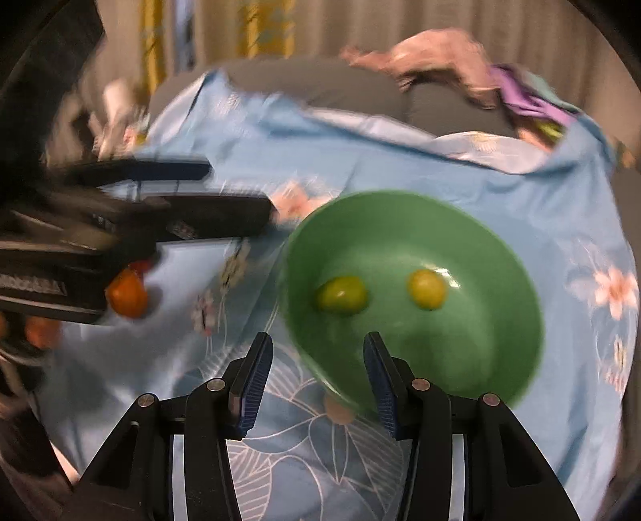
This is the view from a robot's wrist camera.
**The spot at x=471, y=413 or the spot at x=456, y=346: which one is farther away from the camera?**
The spot at x=456, y=346

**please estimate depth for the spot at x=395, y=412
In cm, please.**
6.7 centimeters

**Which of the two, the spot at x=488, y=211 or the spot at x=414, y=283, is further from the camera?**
The spot at x=488, y=211

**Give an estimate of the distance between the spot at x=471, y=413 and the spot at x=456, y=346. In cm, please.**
14.0 centimeters

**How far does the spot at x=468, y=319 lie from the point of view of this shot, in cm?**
19.9 centimeters

